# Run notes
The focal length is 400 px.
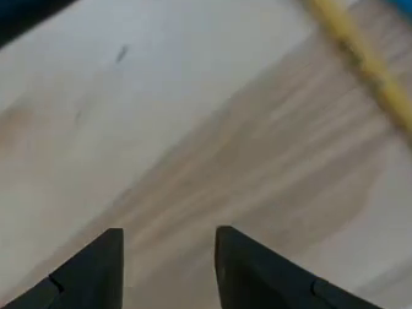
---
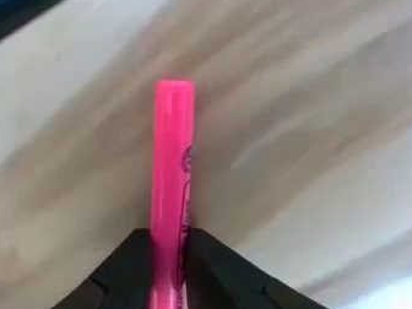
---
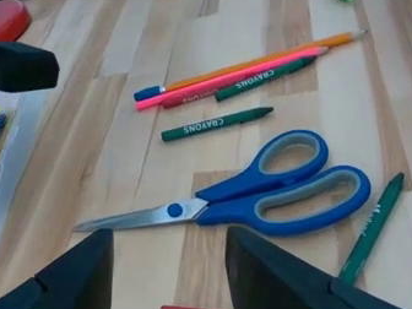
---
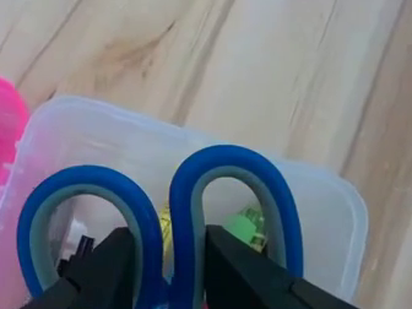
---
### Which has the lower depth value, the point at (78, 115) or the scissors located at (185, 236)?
scissors located at (185, 236)

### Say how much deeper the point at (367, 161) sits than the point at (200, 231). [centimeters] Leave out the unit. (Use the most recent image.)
9.6

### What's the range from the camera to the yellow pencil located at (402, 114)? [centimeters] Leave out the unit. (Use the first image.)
15.8

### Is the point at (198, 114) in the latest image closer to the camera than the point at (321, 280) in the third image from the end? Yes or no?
no

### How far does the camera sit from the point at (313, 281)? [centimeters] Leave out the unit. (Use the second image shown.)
10.9

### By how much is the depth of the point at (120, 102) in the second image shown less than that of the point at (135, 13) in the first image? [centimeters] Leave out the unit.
5.6

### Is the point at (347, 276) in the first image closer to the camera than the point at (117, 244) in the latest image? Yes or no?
no

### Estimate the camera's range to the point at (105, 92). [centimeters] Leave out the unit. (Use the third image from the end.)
9.3

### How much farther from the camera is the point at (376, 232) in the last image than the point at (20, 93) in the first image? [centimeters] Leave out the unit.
4.3

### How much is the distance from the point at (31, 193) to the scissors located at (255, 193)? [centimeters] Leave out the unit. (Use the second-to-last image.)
19.1

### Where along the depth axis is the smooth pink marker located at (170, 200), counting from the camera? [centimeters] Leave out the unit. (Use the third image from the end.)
9.2

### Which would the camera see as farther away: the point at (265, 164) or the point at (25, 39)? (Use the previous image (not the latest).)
point at (25, 39)

